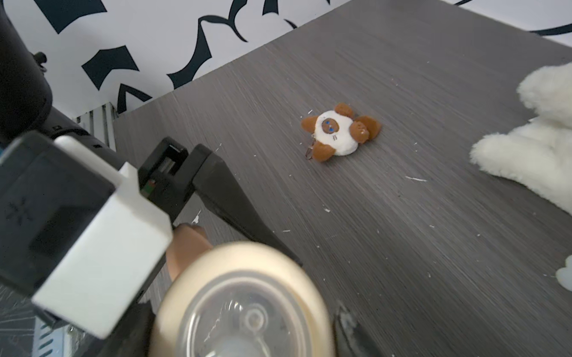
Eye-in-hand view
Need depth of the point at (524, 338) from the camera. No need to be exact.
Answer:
approx. 28 centimetres
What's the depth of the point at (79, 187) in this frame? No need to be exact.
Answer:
approx. 7 centimetres
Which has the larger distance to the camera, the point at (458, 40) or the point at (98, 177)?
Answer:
the point at (458, 40)
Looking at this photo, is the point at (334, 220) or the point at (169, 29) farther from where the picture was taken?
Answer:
the point at (169, 29)
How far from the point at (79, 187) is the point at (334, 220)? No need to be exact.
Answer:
approx. 32 centimetres
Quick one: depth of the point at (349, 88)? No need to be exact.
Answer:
approx. 50 centimetres
